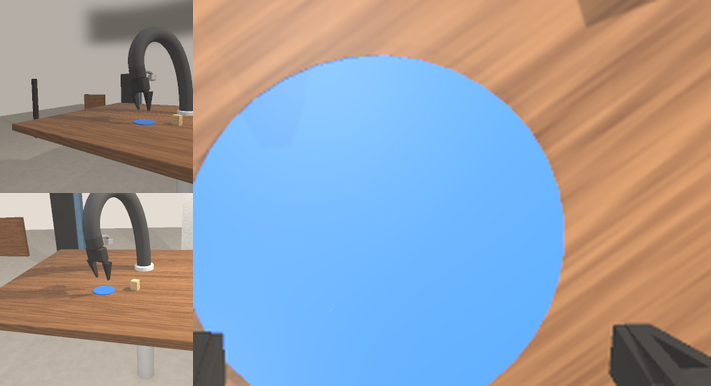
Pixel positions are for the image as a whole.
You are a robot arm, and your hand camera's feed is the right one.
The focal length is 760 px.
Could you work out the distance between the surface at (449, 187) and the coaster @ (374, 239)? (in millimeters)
21 millimeters.
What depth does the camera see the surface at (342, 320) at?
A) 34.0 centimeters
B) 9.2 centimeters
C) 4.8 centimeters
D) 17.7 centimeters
D) 17.7 centimeters
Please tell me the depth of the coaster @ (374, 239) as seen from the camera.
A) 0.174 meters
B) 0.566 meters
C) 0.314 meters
A) 0.174 meters
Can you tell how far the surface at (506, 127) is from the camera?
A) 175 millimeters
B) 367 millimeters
A) 175 millimeters
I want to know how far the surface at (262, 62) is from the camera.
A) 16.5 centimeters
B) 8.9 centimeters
A) 16.5 centimeters
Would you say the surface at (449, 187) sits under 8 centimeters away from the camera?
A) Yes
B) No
B) No
